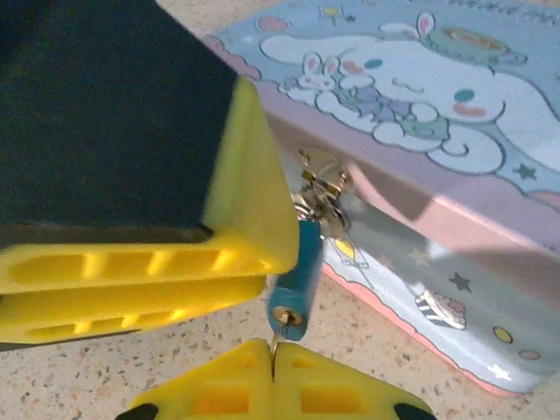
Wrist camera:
> Of the two, the surface at (244, 236) and the surface at (33, 365), which is closest to the camera?
Should be the surface at (244, 236).
> If I drew a straight line from the surface at (312, 383) to the surface at (133, 368), how long would it be (centimeters)?
Just about 10.1 cm.
> How do the surface at (277, 29) and the surface at (133, 368) compare, which is closer to the camera?
Pretty sure it's the surface at (133, 368).
